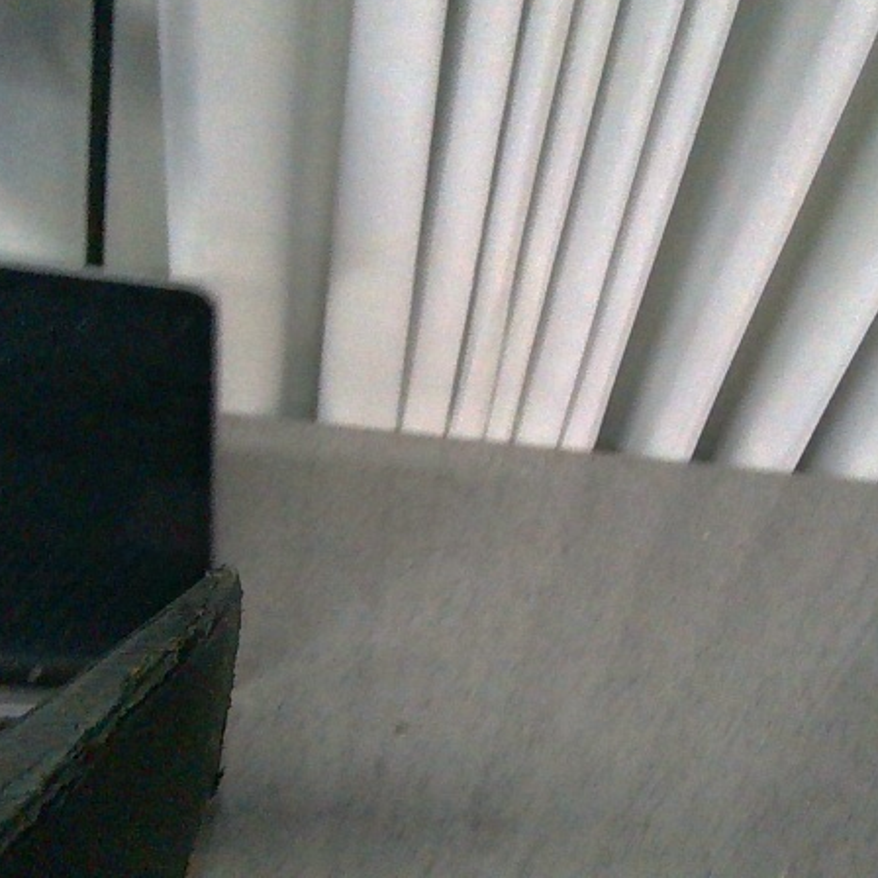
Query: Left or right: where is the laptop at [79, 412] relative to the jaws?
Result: Left.
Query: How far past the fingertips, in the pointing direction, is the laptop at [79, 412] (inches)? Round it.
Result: Approximately 7 inches.
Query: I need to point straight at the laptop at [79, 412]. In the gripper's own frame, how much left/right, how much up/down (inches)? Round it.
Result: 7 inches left; 3 inches down.
